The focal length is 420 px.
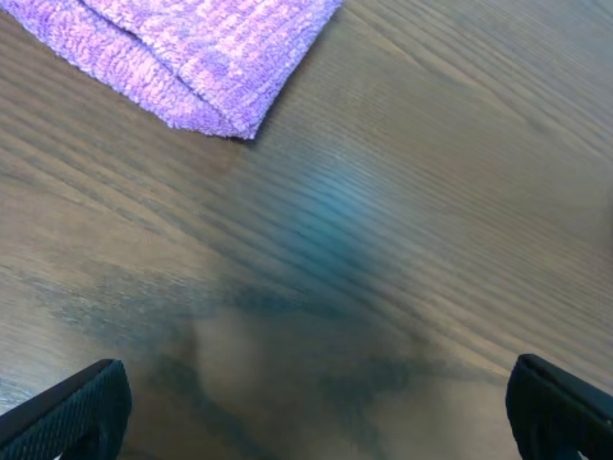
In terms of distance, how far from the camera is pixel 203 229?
18.4cm

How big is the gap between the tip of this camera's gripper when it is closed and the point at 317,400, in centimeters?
8.3

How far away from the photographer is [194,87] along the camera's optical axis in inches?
7.29

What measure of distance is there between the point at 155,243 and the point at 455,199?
0.538ft

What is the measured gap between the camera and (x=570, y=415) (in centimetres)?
6.8

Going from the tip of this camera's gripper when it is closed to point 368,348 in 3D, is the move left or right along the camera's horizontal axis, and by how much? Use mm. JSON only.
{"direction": "right", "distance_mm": 28}

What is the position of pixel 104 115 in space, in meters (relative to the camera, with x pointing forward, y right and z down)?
(0.190, -0.093, -0.052)

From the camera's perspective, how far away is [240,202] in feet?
0.639

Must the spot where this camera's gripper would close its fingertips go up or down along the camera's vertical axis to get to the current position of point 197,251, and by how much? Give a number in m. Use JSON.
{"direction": "up", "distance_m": 0.025}

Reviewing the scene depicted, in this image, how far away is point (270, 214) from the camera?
0.197 m

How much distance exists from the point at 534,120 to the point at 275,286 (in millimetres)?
232

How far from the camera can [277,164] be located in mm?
210

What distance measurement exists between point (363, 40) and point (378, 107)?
0.180 feet

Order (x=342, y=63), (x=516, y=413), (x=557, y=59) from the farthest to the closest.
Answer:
(x=557, y=59)
(x=342, y=63)
(x=516, y=413)

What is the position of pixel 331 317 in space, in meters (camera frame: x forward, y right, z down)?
(0.186, 0.011, 0.039)

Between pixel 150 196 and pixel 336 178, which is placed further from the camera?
pixel 336 178

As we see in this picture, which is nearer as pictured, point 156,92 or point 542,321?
point 156,92

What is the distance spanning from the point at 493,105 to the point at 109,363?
284mm

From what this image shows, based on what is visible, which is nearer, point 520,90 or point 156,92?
point 156,92

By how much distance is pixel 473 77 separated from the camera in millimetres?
290

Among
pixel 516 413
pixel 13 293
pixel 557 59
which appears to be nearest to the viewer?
pixel 516 413

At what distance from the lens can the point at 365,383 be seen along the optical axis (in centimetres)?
17.9

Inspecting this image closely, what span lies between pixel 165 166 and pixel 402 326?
0.133m

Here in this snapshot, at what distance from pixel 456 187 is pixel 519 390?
0.173 meters

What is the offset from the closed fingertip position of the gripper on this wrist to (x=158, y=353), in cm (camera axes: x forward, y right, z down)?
(6.3, -5.7, 1.3)

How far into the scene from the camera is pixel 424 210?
0.228m

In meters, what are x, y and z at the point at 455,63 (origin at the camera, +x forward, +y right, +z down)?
(0.290, 0.105, -0.117)
